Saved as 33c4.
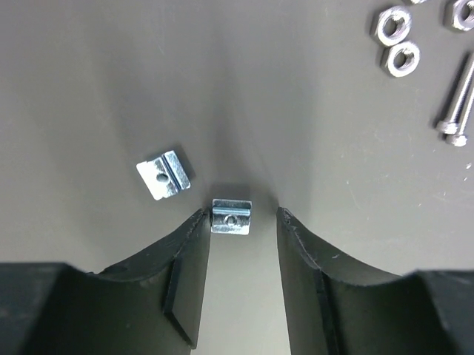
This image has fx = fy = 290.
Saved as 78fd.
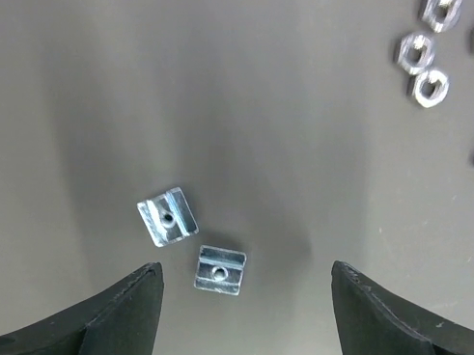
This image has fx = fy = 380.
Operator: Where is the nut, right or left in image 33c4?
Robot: Right.
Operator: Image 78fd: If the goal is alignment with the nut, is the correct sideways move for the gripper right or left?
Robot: Right.
